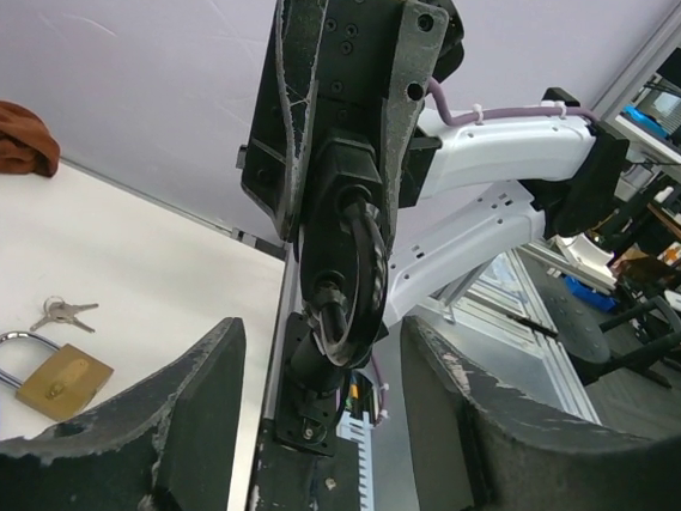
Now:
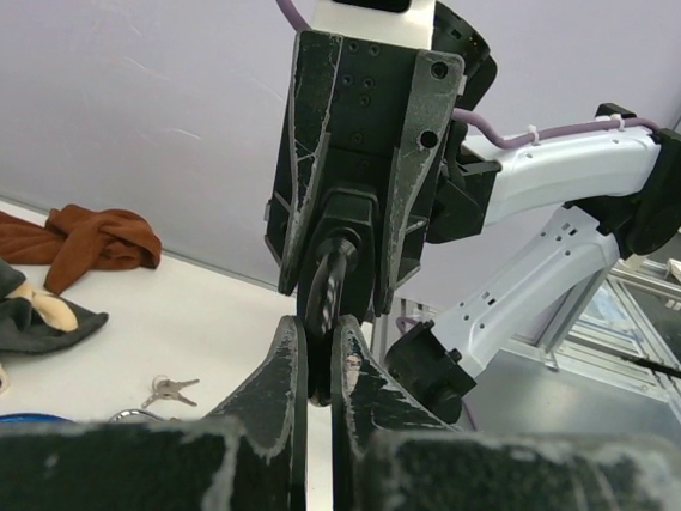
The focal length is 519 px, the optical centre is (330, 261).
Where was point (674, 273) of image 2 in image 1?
[558, 244]
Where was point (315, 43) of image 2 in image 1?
moved
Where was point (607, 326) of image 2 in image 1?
[499, 286]
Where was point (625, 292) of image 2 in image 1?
[516, 257]
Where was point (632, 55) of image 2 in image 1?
[572, 27]
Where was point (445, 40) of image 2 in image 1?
moved
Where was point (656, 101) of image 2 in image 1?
[584, 77]
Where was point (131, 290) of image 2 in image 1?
[20, 197]
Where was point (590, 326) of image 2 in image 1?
[486, 285]
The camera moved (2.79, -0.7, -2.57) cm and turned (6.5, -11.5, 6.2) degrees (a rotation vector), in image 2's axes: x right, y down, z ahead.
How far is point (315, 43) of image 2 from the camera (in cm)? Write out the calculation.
In image 1: it moved, so can't triangulate
Depth ≈ 22.5 cm
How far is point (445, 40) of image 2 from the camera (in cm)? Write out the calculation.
In image 1: it moved, so can't triangulate
Depth ≈ 28.9 cm
